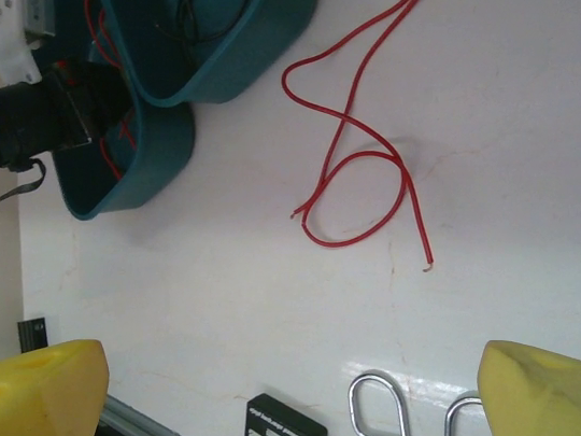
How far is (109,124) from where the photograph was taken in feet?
1.194

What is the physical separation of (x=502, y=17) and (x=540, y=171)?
0.281 ft

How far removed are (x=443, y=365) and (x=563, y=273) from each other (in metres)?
0.087

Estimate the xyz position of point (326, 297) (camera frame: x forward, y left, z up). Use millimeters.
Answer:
(309, -26, -58)

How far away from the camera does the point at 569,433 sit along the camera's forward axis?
66 millimetres

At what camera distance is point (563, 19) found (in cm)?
20.9

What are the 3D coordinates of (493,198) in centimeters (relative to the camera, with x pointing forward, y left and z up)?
(23.4, -11.3, 1.1)

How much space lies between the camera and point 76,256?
0.560 metres

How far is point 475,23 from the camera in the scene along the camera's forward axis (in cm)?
23.4

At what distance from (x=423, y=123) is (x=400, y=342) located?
0.458 feet

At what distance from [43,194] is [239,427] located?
1.510 feet

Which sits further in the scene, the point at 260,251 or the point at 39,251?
the point at 39,251

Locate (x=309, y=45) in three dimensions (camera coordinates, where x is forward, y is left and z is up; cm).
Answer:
(30.6, -1.4, 12.6)

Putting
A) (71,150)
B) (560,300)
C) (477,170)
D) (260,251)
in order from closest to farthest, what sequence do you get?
(560,300), (477,170), (260,251), (71,150)

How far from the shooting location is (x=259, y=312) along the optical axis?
1.157 feet

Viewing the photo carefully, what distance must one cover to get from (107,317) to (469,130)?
0.462 metres

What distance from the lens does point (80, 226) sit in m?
0.549

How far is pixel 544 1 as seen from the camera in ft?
0.699

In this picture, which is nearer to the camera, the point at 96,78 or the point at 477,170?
the point at 477,170

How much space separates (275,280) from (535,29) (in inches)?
9.32

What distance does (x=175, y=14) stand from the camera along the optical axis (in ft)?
1.261

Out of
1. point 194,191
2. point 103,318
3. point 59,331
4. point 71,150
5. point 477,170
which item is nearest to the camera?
point 477,170

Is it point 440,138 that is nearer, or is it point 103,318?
point 440,138
